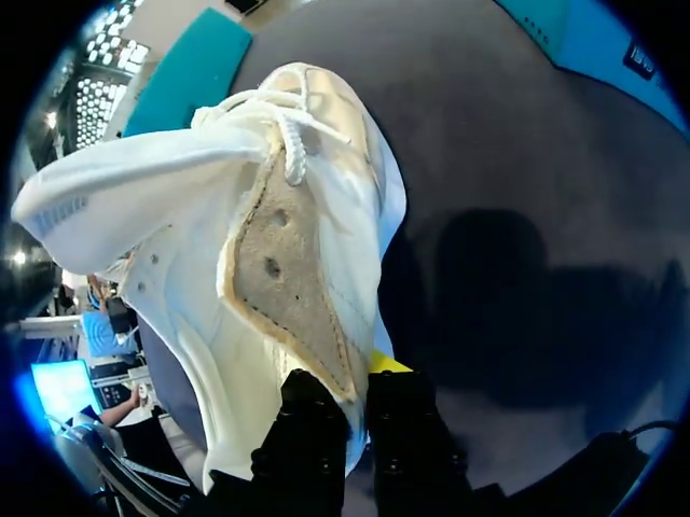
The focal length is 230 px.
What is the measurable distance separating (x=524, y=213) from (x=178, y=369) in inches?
21.54

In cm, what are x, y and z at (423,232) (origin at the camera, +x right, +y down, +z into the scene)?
(3.9, -2.0, 13.6)

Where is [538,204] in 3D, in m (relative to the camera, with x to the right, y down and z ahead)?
(0.111, -0.038, 0.105)

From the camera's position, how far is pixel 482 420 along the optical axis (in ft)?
0.380

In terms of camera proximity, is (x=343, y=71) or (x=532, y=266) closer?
(x=532, y=266)

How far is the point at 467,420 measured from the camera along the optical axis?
12.0cm

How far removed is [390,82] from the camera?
0.140 meters

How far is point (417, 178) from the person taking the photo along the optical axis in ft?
0.446

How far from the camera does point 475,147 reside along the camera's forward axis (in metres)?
0.120

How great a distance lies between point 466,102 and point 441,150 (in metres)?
0.048

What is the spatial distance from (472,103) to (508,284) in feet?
0.419

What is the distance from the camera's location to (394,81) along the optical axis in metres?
0.139

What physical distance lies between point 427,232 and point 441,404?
118mm

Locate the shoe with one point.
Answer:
(270, 249)

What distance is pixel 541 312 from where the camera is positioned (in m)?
0.106

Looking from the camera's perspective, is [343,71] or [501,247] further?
[343,71]

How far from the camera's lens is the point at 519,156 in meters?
0.108

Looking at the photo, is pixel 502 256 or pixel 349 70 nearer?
pixel 502 256
